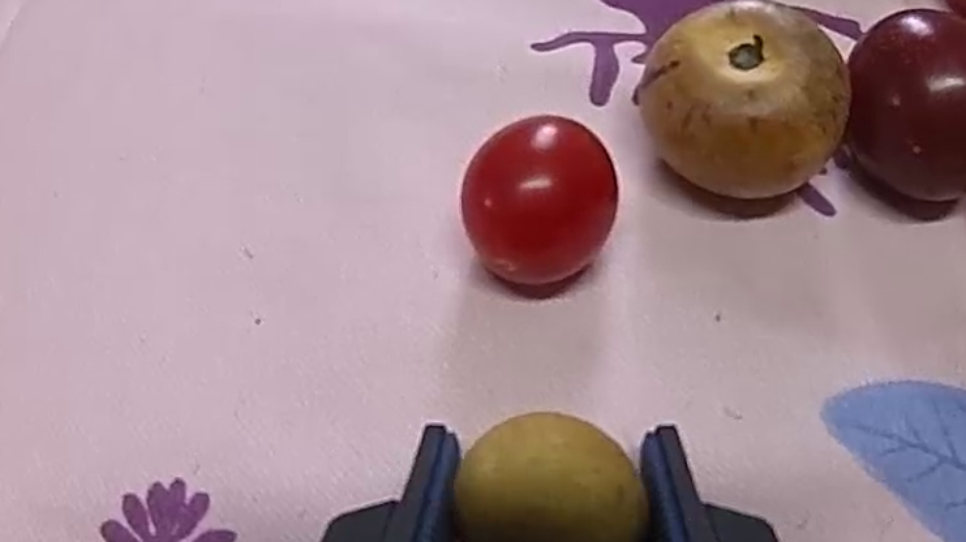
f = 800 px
If this photo were flipped horizontally, which side of the small round tan-yellow fruit located at column 550, row 502 would the speckled tan apple-like fruit located at column 746, row 98 appear on, left or right? Return JSON.
=> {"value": "left"}
If the arm swaps the places of the small round tan-yellow fruit located at column 550, row 502 and the speckled tan apple-like fruit located at column 746, row 98, which way does the speckled tan apple-like fruit located at column 746, row 98 travel in the image, left or right? Return JSON.
=> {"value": "left"}
If the robot must leave behind whichever item appears nearer the bottom of the photo, which of the speckled tan apple-like fruit located at column 746, row 98 or the small round tan-yellow fruit located at column 550, row 502 does it take? Return JSON.
=> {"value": "the speckled tan apple-like fruit"}
